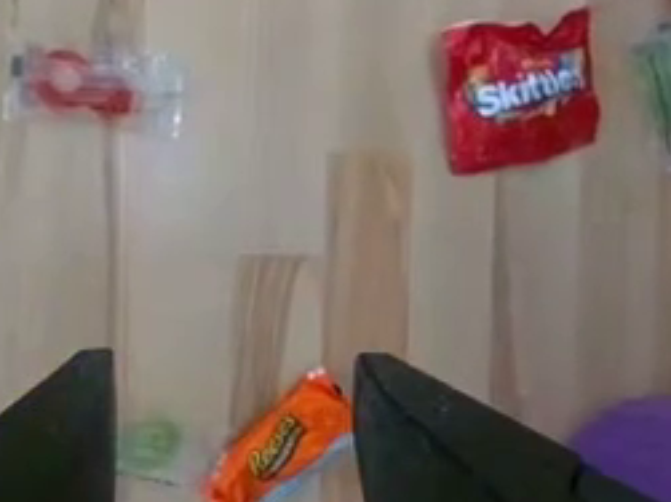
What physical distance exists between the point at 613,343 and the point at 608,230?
57 mm

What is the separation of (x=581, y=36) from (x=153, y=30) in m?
0.205

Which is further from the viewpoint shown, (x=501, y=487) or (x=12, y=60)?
(x=12, y=60)

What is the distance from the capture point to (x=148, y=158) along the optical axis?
37.7 cm

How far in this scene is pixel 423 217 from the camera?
0.429m

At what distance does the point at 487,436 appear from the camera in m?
0.086

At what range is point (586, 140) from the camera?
1.493 feet

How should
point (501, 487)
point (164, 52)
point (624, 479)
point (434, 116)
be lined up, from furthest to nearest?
1. point (434, 116)
2. point (624, 479)
3. point (164, 52)
4. point (501, 487)

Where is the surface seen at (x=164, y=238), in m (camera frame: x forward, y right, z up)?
(0.381, -0.077, 0.005)

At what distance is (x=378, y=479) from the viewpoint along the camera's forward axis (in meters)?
0.100

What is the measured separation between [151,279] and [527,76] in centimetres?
20.0

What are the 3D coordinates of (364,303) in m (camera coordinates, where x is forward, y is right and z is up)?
(0.419, 0.012, -0.024)

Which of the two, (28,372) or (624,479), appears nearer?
(28,372)

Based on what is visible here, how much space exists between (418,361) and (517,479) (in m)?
0.358

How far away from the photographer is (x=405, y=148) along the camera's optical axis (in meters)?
0.424

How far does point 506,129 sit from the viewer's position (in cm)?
43.2

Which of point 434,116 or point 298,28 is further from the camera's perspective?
point 434,116

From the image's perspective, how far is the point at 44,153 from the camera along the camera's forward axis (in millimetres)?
359

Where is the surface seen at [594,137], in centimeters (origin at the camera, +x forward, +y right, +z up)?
(45.8, 12.4, 5.6)

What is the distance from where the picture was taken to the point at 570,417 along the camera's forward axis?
0.464 m

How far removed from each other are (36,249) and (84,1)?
11.1 cm

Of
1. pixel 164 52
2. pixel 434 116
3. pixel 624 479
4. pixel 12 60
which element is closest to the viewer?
pixel 12 60

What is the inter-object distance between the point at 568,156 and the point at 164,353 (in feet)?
0.729
